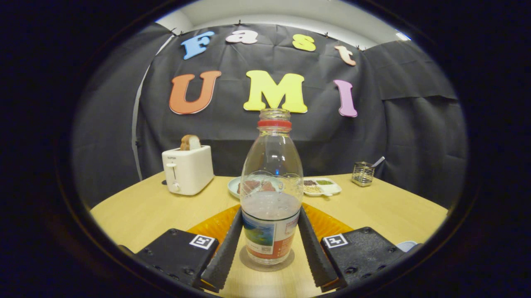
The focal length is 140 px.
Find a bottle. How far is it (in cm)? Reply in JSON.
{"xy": [271, 183], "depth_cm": 10.3}
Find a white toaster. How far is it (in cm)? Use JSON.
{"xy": [187, 164], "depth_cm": 33.7}
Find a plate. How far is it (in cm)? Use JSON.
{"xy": [233, 183], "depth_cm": 45.4}
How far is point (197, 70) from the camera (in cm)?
56.6
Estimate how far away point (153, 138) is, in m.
0.558
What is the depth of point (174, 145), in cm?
58.2
